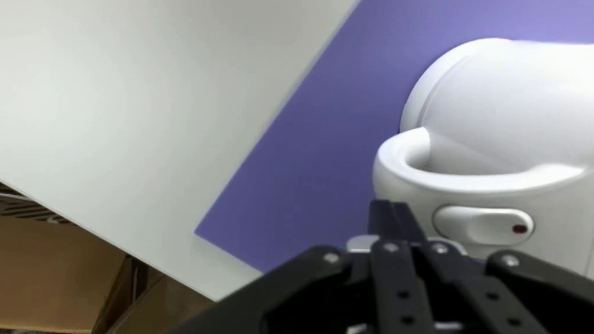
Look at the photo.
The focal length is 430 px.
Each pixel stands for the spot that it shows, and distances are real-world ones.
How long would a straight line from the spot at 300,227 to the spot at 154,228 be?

11.3 cm

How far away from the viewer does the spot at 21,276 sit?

68.7 cm

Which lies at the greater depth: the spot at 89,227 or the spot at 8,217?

The spot at 8,217

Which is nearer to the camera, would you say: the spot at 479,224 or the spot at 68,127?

The spot at 479,224

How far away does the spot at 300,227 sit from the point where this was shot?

34.6 cm

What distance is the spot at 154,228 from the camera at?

33.3 cm

